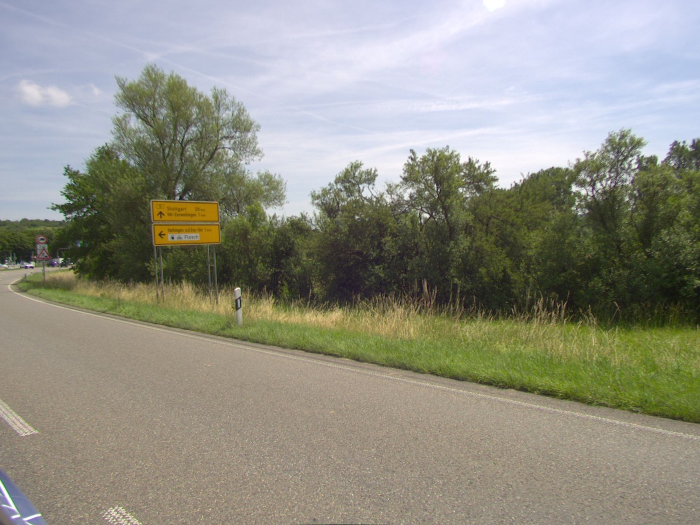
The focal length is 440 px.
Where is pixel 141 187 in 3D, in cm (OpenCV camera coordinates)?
(-1317, -461, 2734)

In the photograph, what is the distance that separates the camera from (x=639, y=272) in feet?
45.4

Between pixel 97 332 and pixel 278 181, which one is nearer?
pixel 97 332

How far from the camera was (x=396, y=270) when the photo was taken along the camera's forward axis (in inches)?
747

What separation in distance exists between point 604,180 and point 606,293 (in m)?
4.25

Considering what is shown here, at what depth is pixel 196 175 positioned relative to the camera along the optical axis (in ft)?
102

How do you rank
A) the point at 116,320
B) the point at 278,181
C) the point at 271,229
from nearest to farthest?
the point at 116,320
the point at 271,229
the point at 278,181

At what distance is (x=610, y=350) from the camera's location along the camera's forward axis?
9717 mm

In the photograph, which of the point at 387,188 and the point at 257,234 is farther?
the point at 257,234

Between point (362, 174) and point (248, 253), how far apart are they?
7.11 meters

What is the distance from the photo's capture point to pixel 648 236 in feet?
48.5

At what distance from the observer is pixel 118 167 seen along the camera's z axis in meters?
30.4

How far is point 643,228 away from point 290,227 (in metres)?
15.7

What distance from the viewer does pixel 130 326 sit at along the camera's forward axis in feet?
36.6

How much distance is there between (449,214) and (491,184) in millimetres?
3964

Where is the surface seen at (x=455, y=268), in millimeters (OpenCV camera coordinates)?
(4120, 228, 17171)

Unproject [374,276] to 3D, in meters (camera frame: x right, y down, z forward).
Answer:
(1.00, 0.57, 18.29)

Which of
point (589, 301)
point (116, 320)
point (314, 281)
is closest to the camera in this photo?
point (116, 320)

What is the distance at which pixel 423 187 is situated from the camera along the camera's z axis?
17.1 m

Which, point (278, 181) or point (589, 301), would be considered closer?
point (589, 301)

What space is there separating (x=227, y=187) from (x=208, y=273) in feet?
38.0

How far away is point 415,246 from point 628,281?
7937 millimetres

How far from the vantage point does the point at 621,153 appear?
15.4 meters
